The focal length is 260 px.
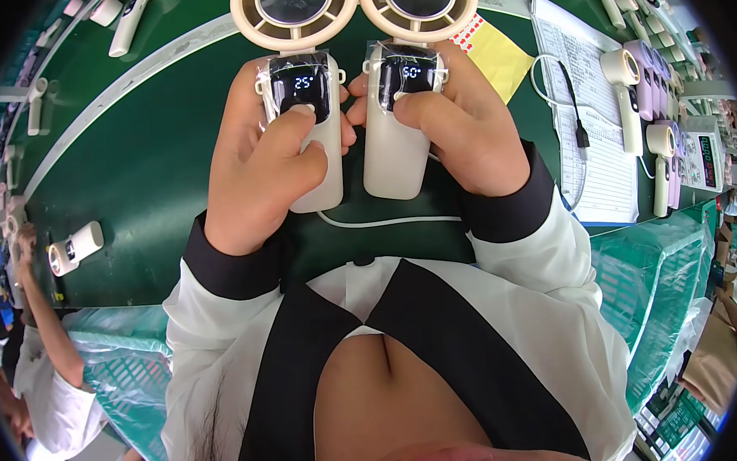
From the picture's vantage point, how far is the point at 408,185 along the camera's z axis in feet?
0.597

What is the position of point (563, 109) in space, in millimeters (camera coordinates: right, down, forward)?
(239, -151, 227)

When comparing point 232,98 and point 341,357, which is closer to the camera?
point 232,98

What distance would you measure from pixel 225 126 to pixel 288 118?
0.135 feet

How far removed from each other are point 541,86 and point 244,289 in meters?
0.374

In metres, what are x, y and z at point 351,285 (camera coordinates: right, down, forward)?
(-0.013, 0.044, 0.206)

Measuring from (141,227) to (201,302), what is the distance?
0.573 ft

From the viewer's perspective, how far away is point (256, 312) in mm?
205

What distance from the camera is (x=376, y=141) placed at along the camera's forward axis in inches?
6.35

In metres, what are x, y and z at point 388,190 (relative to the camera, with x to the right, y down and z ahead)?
(0.014, -0.028, 0.184)

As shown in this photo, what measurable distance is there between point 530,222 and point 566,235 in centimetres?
6.6

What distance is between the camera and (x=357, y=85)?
147 mm

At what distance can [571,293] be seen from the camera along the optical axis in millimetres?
190

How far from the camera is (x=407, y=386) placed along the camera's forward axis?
16.5 cm

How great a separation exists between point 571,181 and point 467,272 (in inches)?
7.57

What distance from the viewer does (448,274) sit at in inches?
8.20

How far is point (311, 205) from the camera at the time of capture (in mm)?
177

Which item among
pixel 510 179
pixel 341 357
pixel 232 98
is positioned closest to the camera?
pixel 232 98

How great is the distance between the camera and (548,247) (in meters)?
0.178

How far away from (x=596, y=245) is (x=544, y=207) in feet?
1.153

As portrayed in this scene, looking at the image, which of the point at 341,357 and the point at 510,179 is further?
the point at 341,357

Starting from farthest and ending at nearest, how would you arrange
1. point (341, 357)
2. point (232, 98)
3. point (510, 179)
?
point (341, 357), point (510, 179), point (232, 98)
